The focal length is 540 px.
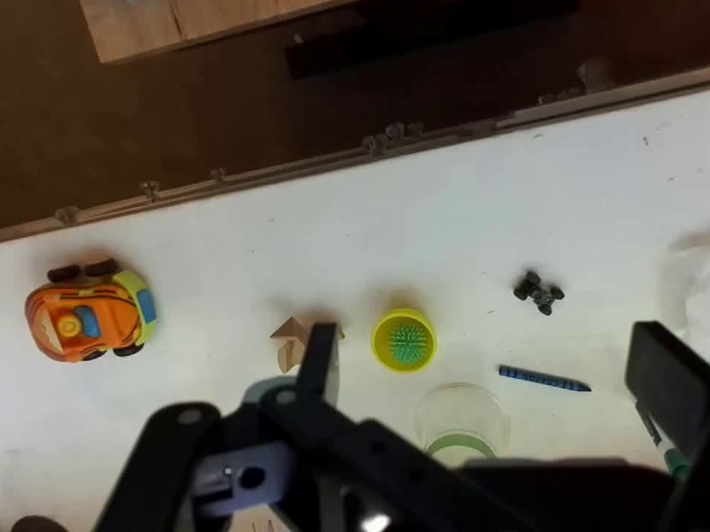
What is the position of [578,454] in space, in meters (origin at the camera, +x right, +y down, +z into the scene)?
(0.217, 0.183, 0.514)

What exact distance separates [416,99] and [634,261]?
82.2cm

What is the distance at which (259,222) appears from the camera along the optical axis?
1.670ft

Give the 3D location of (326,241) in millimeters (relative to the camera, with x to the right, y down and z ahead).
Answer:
(-26, -23, 500)

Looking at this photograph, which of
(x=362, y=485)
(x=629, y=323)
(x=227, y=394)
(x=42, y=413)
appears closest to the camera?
(x=362, y=485)

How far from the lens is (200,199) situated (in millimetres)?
515

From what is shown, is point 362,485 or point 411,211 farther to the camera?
point 411,211

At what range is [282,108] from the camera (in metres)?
1.244

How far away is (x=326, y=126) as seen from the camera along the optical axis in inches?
48.69

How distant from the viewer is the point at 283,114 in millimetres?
1247

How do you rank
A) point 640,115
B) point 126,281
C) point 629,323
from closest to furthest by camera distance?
point 640,115
point 629,323
point 126,281

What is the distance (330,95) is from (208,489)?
3.886 feet

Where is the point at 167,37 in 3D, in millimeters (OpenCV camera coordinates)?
(-186, -229, 555)

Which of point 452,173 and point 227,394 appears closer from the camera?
point 452,173

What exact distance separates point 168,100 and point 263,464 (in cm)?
132.6

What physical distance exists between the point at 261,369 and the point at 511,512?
1.653ft

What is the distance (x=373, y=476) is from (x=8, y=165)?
166.4 cm

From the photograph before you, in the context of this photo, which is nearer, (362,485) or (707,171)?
(362,485)

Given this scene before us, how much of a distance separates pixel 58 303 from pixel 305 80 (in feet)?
2.792

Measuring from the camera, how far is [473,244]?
1.546ft

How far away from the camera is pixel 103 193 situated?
1.424 m

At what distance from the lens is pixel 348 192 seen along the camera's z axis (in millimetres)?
482

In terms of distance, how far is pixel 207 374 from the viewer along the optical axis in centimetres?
57.5
